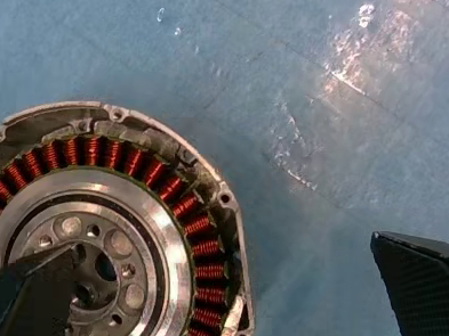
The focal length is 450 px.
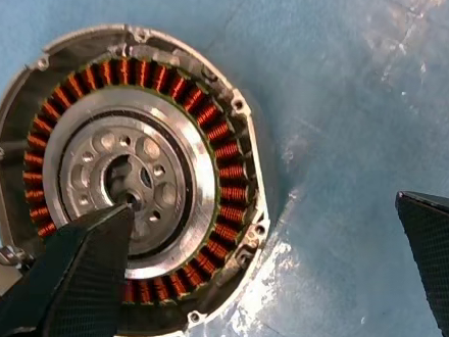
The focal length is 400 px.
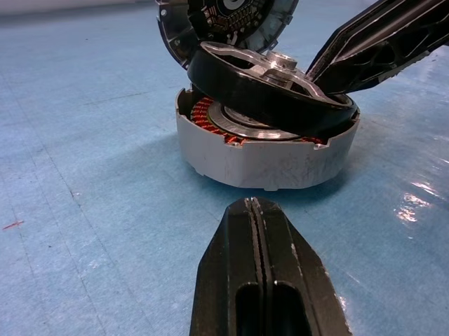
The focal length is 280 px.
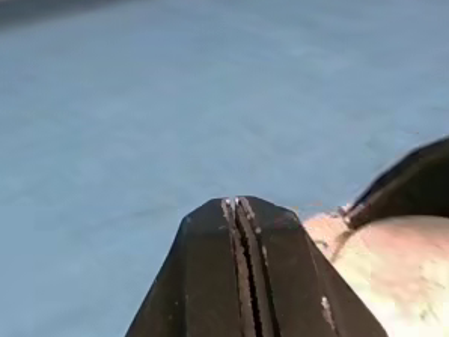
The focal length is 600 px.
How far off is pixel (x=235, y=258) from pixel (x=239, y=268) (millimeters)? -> 2 millimeters
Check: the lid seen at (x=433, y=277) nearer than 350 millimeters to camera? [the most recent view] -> yes
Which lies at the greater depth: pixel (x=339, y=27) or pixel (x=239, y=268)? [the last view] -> pixel (x=339, y=27)
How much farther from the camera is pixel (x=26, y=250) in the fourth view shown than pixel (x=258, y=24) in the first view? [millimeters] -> 102 millimeters
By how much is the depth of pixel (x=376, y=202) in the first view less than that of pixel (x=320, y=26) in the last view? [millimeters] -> 336 millimeters
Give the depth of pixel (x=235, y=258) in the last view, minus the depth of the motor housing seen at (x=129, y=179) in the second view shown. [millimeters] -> -47 millimeters
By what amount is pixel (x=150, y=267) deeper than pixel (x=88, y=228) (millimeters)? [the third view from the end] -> 48 millimeters
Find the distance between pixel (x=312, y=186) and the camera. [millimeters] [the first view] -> 140 millimeters
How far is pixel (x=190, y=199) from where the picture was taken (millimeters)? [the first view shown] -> 118 millimeters
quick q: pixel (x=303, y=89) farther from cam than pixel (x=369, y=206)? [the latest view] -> yes
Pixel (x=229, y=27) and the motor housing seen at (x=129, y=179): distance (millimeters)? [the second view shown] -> 60 millimeters
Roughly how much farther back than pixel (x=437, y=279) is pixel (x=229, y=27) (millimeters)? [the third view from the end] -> 47 millimeters
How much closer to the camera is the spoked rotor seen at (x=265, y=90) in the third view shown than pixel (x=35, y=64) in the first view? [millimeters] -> 39 millimeters
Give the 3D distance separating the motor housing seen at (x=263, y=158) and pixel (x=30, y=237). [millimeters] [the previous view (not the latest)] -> 103 millimeters
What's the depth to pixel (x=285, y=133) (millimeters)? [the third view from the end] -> 134 millimeters
